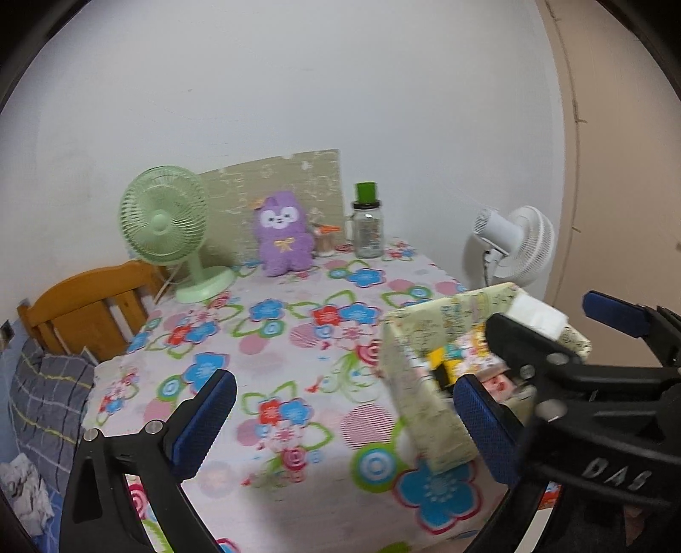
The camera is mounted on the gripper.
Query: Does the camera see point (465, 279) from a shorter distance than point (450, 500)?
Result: No.
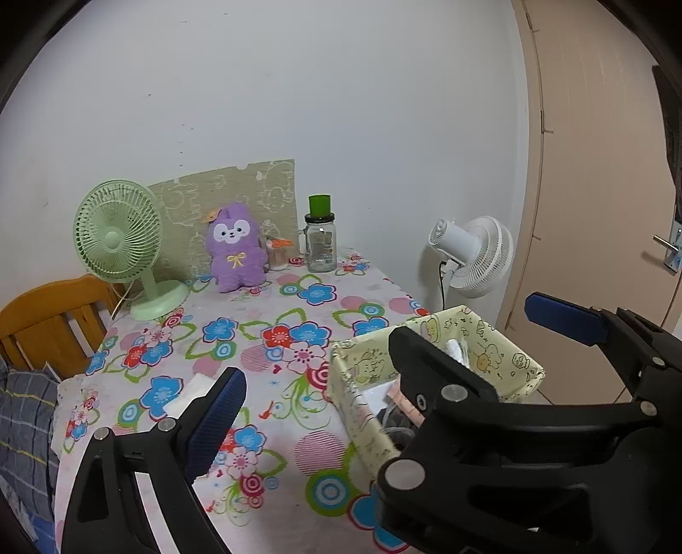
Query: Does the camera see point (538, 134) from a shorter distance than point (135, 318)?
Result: No.
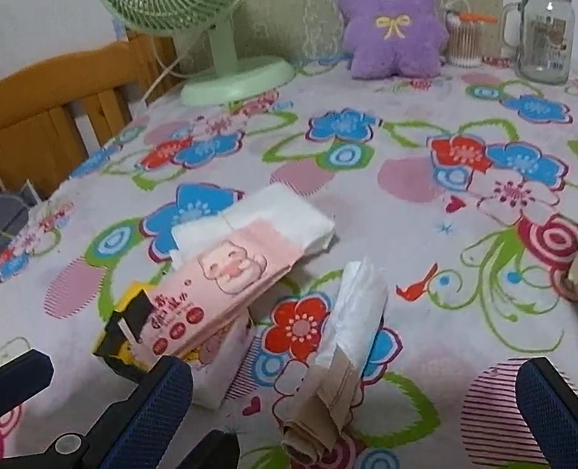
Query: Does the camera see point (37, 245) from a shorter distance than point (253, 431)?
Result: No.
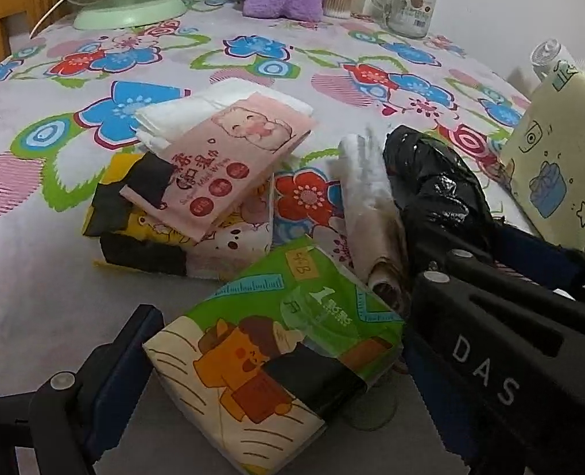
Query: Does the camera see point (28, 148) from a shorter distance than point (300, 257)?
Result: No.
